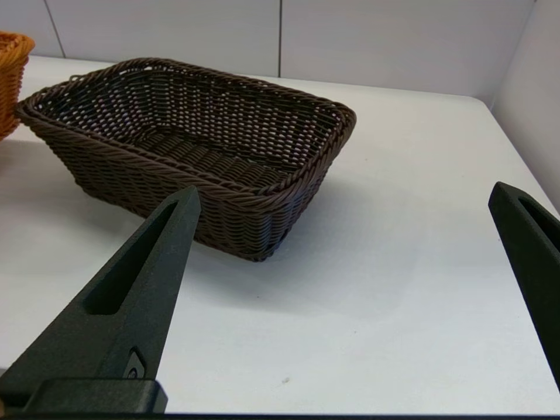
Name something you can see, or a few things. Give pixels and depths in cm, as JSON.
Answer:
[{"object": "dark basket", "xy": [185, 127], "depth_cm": 50.3}]

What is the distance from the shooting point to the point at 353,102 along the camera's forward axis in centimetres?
64.3

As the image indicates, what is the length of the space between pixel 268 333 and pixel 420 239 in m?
0.18

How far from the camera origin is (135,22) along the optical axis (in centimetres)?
67.8

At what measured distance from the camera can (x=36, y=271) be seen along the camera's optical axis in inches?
13.43

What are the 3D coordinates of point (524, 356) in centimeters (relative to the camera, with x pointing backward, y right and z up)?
(-27.3, 18.7, -11.2)

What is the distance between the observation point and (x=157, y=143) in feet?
1.63

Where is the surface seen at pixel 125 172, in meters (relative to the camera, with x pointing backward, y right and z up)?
(-0.343, -0.135, 0.033)

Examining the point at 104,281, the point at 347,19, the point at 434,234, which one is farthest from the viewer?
the point at 347,19

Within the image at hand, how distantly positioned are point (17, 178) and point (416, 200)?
0.46 m

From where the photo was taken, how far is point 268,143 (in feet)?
1.51

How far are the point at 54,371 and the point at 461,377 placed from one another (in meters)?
0.28

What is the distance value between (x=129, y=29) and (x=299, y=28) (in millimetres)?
302

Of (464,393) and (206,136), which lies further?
(206,136)

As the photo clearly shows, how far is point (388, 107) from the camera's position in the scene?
62.7 cm

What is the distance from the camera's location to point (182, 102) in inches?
19.27

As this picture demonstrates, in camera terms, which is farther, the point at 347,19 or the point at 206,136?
the point at 347,19

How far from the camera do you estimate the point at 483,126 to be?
58.6 centimetres
